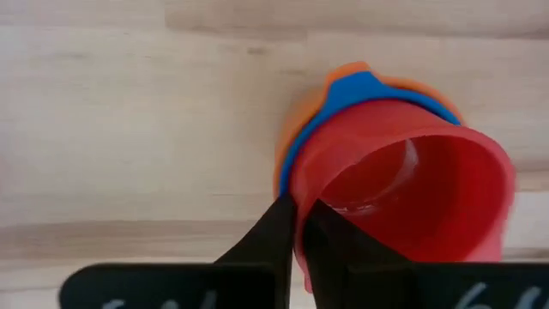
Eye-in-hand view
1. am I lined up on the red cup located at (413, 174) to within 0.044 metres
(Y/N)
N.
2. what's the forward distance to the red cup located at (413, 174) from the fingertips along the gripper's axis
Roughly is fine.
For the fingertips to be even with the red cup located at (413, 174), the arm must advance 1 inch.
